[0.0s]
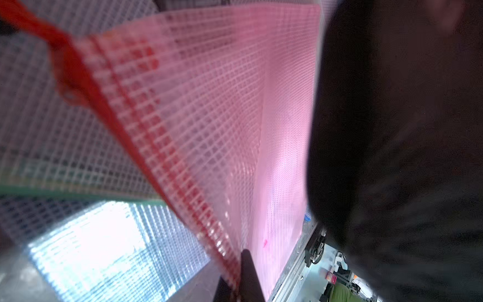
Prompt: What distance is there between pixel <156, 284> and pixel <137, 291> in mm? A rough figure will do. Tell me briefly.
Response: I get 13 mm.

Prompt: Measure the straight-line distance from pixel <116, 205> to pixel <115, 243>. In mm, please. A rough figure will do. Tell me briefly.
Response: I get 22 mm.

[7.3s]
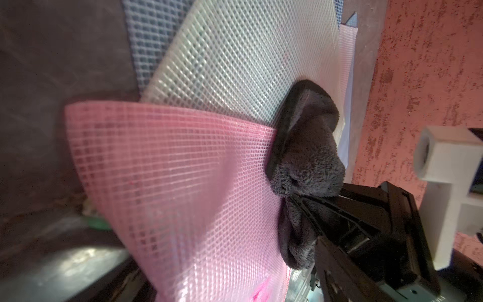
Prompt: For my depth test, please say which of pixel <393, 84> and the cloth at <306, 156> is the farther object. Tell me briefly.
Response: It would be pixel <393, 84>.

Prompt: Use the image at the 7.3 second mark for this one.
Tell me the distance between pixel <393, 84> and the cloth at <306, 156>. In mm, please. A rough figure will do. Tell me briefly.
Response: About 595 mm.

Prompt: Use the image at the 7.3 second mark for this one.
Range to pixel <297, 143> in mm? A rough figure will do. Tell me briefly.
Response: Maybe 145 mm.

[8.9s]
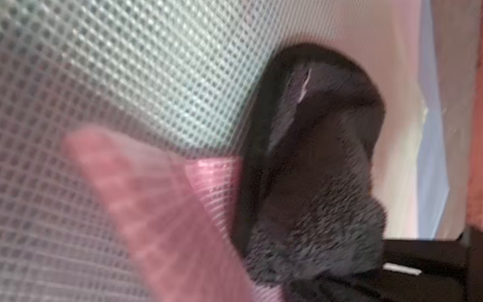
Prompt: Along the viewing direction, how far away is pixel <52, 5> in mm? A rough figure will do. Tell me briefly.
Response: Maybe 113 mm.

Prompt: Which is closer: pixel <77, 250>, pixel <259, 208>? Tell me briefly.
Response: The nearer one is pixel <77, 250>.

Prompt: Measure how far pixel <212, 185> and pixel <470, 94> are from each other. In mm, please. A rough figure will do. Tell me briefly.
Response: 523 mm

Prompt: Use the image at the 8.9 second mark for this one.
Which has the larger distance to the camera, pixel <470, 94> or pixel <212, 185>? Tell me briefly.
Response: That would be pixel <470, 94>.

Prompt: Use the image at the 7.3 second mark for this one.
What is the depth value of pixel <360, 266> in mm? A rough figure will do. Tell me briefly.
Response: Maybe 150 mm.

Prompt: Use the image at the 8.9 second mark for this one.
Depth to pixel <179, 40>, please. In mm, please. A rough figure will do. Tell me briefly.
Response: Approximately 140 mm.

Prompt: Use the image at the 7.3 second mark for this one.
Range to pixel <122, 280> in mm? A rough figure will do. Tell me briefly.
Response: Its depth is about 66 mm.

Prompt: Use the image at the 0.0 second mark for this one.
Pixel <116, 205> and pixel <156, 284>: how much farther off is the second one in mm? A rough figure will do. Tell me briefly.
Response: Pixel <156, 284> is farther by 31 mm.

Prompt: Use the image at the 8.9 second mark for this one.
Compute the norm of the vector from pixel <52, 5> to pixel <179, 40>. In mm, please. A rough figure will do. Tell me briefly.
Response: 38 mm

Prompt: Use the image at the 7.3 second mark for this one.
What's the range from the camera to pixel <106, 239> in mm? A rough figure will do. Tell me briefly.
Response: That's 75 mm.

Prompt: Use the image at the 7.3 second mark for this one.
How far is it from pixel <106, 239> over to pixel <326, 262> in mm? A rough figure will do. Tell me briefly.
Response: ~103 mm

